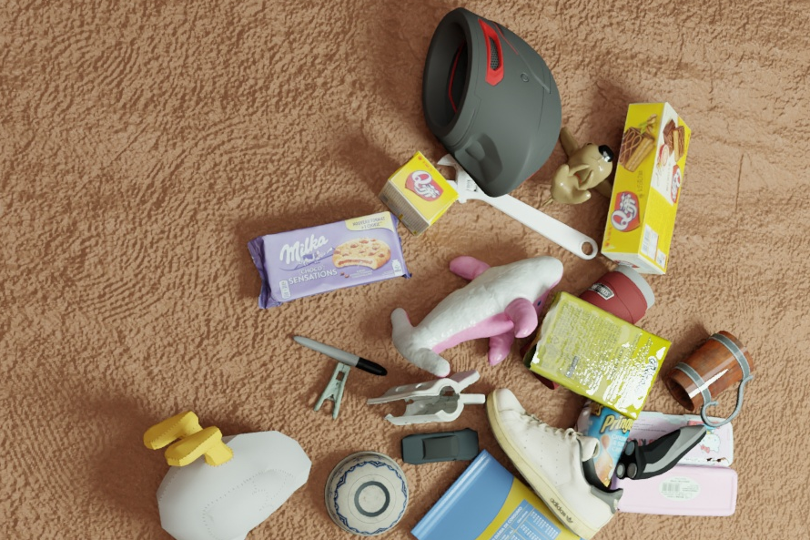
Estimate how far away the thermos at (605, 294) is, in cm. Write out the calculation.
Edge pixels: (535, 376), (649, 286)
Actual span parallel to the image plane ≈ 21.2 cm
Span in the image = √((649 − 535)² + (376 − 286)²) = 145 px
Focal length ≈ 840 px
Depth = focal length × actual span ÷ span in the image = 840 × 21.2 ÷ 145 = 122.8 cm
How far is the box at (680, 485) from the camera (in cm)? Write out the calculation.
Edge pixels: (613, 481), (737, 481)
Actual span parallel to the image plane ≈ 18.6 cm
Span in the image = 737 − 613 = 124 px
Depth = focal length × actual span ÷ span in the image = 840 × 18.6 ÷ 124 = 126.0 cm
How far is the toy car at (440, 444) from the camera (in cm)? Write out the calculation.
Edge pixels: (401, 450), (479, 443)
Actual span parallel to the image plane ≈ 10.9 cm
Span in the image = √((479 − 401)² + (450 − 443)²) = 78 px
Depth = focal length × actual span ÷ span in the image = 840 × 10.9 ÷ 78 = 117.4 cm
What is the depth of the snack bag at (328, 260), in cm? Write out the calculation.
Edge pixels: (258, 273), (400, 242)
Actual span parallel to the image plane ≈ 19.7 cm
Span in the image = √((400 − 258)² + (273 − 242)²) = 145 px
Depth = focal length × actual span ÷ span in the image = 840 × 19.7 ÷ 145 = 114.1 cm
